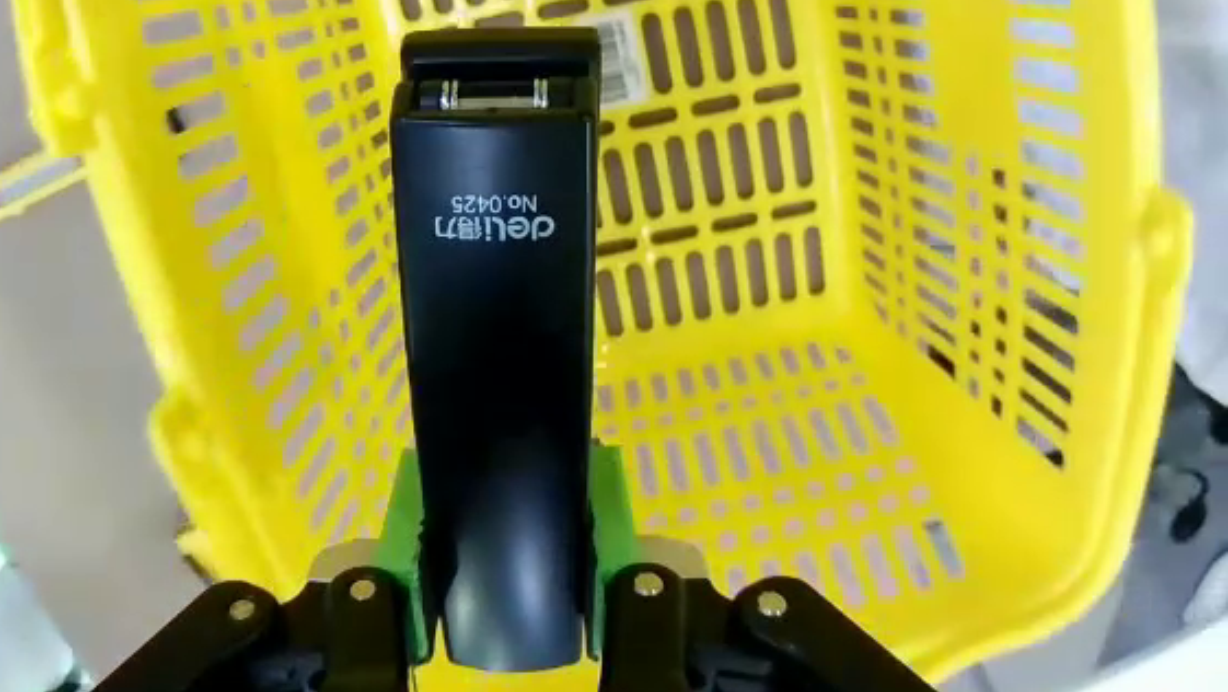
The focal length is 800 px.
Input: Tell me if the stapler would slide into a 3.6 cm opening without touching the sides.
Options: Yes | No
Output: Yes
